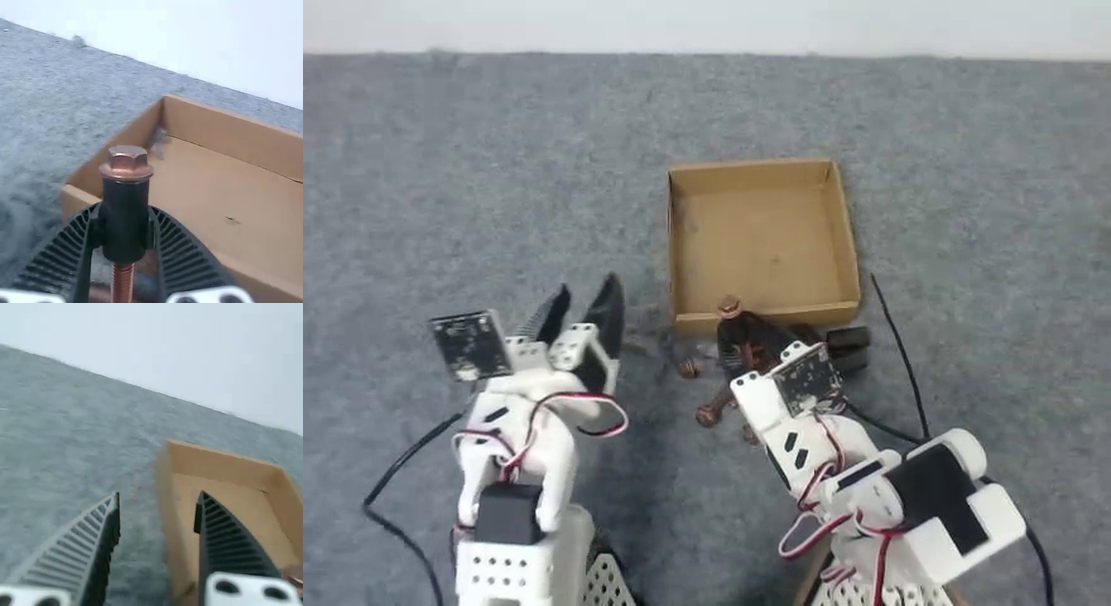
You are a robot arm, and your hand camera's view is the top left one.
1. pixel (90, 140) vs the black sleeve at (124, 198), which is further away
Of pixel (90, 140) and the black sleeve at (124, 198), the one sitting further away is pixel (90, 140).
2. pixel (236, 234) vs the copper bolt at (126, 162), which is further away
Of pixel (236, 234) and the copper bolt at (126, 162), the one sitting further away is pixel (236, 234).
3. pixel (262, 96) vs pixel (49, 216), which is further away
Of pixel (262, 96) and pixel (49, 216), the one sitting further away is pixel (262, 96).
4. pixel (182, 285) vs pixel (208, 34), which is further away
Of pixel (182, 285) and pixel (208, 34), the one sitting further away is pixel (208, 34).
